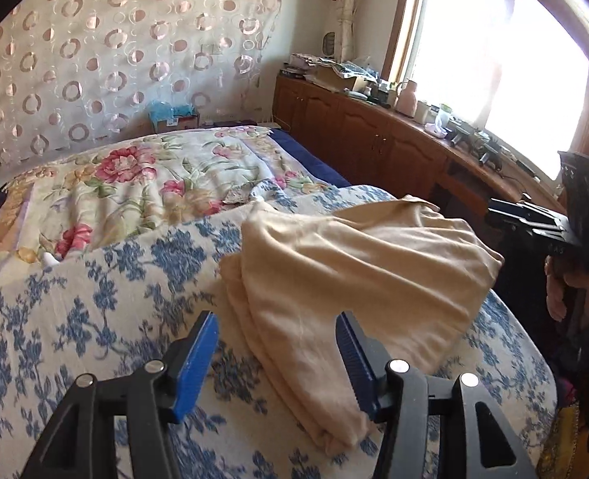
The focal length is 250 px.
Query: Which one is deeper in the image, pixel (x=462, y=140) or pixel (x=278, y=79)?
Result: Pixel (x=278, y=79)
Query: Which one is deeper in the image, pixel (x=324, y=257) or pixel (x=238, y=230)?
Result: Pixel (x=238, y=230)
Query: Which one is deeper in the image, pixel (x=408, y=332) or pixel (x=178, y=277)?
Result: Pixel (x=178, y=277)
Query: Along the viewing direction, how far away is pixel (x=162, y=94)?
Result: 53.7 inches
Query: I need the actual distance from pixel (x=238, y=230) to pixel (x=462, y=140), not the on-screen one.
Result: 53.0 inches
